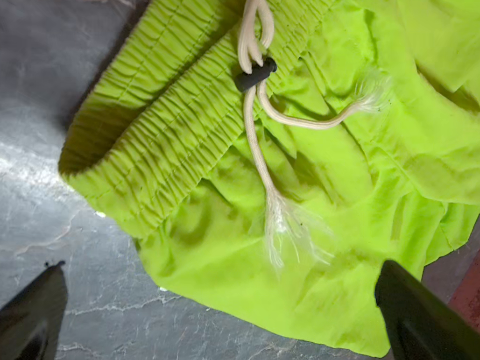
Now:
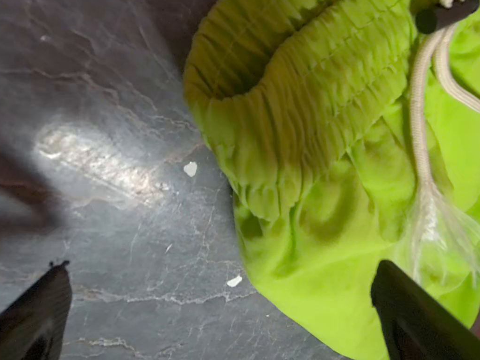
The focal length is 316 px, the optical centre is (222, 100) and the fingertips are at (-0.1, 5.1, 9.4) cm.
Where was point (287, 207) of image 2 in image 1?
[154, 227]
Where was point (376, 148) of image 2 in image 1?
[228, 172]
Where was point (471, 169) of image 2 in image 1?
[351, 166]
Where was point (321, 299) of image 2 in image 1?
[229, 288]
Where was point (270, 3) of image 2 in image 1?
[123, 94]
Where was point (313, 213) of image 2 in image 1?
[182, 227]
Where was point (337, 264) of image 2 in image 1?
[233, 259]
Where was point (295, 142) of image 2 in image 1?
[150, 182]
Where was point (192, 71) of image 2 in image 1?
[65, 153]
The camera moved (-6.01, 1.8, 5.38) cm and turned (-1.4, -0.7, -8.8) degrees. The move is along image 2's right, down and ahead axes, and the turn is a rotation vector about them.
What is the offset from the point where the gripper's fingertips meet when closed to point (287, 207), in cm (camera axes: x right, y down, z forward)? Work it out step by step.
In image 1: (154, 227)
Lens distortion: small
Corrected for the turn = (154, 227) rotated by (1.4, 0.7, 8.8) degrees = (141, 206)
Disparity in x = 141 - 287 = -146 px
Pixels from centre = 141 - 222 = -81 px
Depth = (focal length * move right - pixels from centre * move ahead) / disparity = (316 * (-6.01) - (-81) * 5.38) / (-146) = (-1899.16 - (-435.78)) / (-146) = -1463.38 / (-146) = 10.0 cm
Right of the camera ~ 2.1 cm
Down from the camera ~ 3.2 cm
From the fingertips = (right, down, depth) - fingertips = (2.1, 3.2, 10.0) - (-0.1, 5.1, 9.4) = (2.2, -1.9, 0.6) cm
Would the fingertips close on that exact spot? maybe
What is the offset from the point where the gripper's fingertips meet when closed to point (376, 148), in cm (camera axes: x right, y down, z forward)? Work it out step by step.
In image 1: (228, 172)
Lens distortion: small
Corrected for the turn = (228, 172) rotated by (1.4, 0.7, 8.8) degrees = (221, 164)
Disparity in x = 221 - 376 = -155 px
Pixels from centre = 221 - 222 = -1 px
Depth = (focal length * move right - pixels from centre * move ahead) / disparity = (316 * (-6.01) - (-1) * 5.38) / (-155) = (-1899.16 - (-5.38)) / (-155) = -1893.78 / (-155) = 12.2 cm
Right of the camera ~ 6.0 cm
Down from the camera ~ 1.7 cm
From the fingertips = (right, down, depth) - fingertips = (6.0, 1.7, 12.2) - (-0.1, 5.1, 9.4) = (6.1, -3.4, 2.8) cm
Would the fingertips close on that exact spot? no
